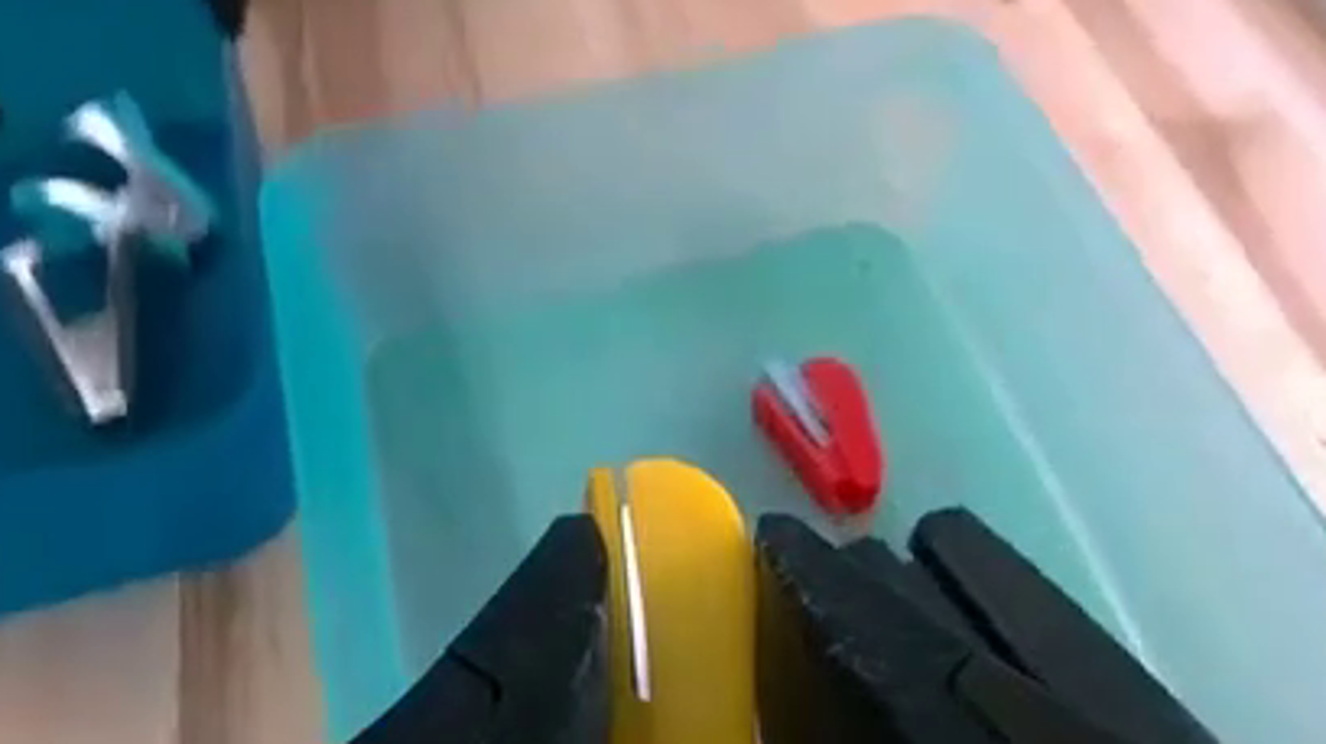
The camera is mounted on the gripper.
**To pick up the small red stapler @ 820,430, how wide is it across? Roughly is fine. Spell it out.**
Three centimetres

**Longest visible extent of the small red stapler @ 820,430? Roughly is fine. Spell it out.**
Four centimetres

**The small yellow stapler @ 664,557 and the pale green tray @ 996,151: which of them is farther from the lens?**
The pale green tray

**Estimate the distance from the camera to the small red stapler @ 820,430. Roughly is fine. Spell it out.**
Twenty-seven centimetres

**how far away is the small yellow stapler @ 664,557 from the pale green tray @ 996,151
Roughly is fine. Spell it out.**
Twenty-one centimetres

